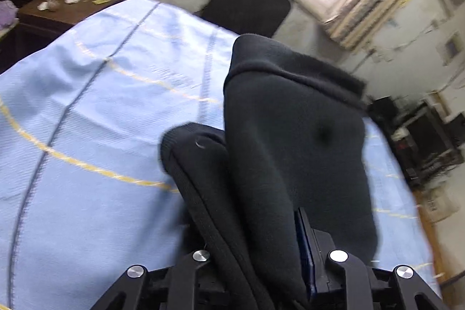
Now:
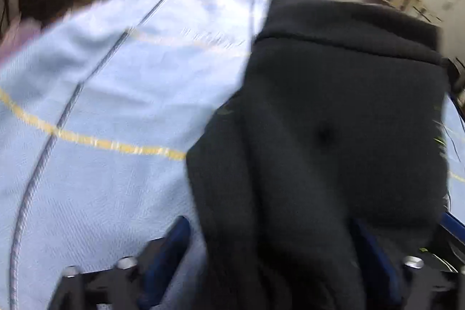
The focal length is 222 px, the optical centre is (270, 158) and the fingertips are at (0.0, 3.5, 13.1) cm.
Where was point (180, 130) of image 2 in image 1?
[147, 163]
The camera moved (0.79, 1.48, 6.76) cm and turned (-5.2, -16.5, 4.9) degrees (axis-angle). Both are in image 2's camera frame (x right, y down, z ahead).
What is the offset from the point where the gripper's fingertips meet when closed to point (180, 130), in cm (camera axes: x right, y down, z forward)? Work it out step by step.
Same point in image 1: (147, 163)
Lens distortion: too large to triangulate
Depth by eye ≈ 16.4 cm
Right of the camera ≈ -7.0 cm
Down from the camera ≈ -2.2 cm
Offset = (right, down, depth) − fingertips = (-7.0, -2.2, 16.4) − (0.0, 3.5, 13.1) = (-7.0, -5.7, 3.3) cm
Between the fingers? no
